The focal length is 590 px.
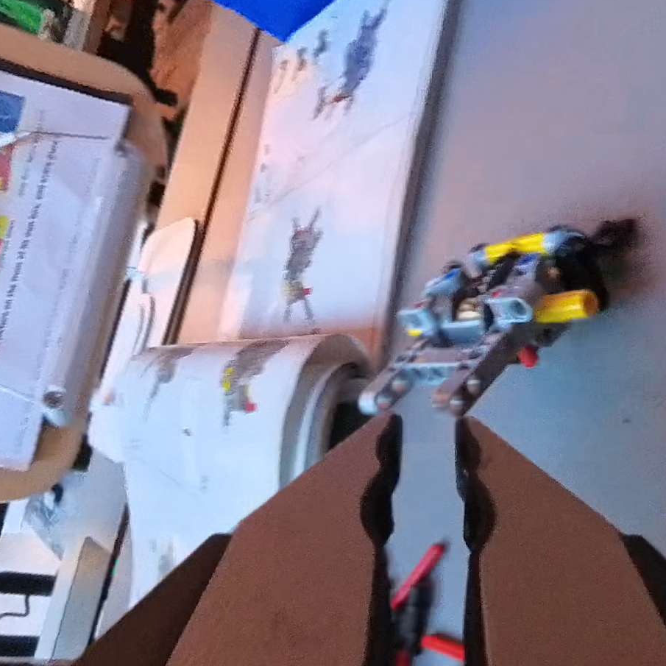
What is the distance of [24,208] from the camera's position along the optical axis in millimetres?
502

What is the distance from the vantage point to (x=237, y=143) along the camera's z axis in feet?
1.809

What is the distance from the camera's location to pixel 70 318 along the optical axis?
0.462 m

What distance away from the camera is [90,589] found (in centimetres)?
50.9

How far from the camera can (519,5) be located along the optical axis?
0.277m

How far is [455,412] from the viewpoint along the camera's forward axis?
14.8 centimetres
